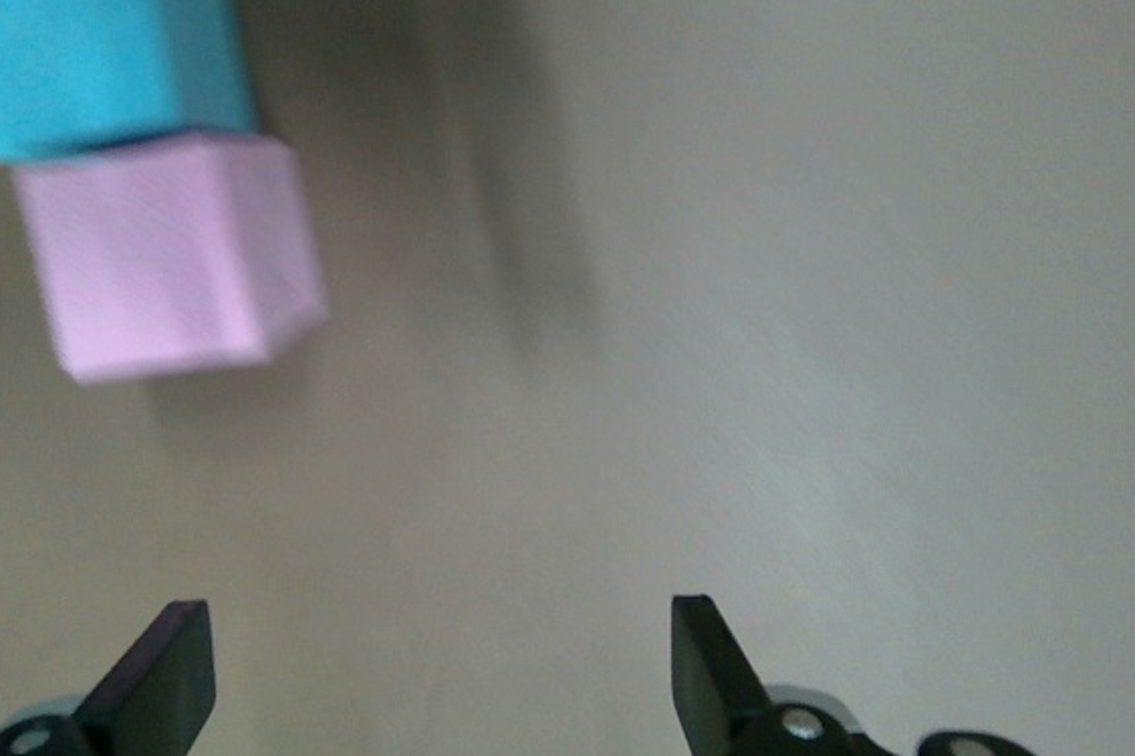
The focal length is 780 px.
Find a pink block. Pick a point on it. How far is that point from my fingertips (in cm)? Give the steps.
Where the fingertips would meet: at (443, 605), depth ≈ 16.4 cm
Pink block: at (174, 246), depth ≈ 21.3 cm
Forward = object depth - fingertip depth = 21.3 - 16.4 = 4.9 cm
Right of the fingertips ≈ -7.7 cm
Down from the fingertips ≈ -8.0 cm
Total distance = √(forward² + right² + down²) = √(4.9² + (-7.7)² + (-8.0)²) = 12.1 cm
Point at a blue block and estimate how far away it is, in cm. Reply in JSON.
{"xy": [83, 17], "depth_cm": 21.0}
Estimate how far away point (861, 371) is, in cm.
26.1
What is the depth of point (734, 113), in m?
0.250
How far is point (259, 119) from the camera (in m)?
0.268
